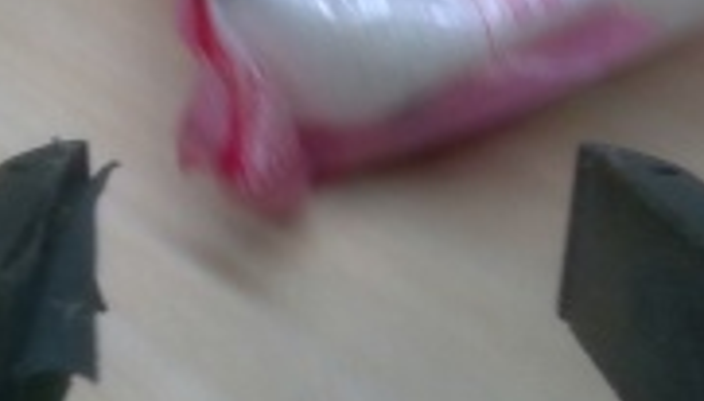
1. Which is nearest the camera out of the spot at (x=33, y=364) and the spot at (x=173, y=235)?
The spot at (x=33, y=364).
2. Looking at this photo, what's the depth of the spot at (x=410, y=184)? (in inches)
Approximately 7.1 inches.
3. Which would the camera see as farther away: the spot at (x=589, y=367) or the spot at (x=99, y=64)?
The spot at (x=99, y=64).
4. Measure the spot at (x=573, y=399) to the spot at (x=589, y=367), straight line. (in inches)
Approximately 0.3 inches.
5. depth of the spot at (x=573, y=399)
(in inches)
Approximately 6.2 inches.
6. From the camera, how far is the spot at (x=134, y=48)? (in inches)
Approximately 7.8 inches.
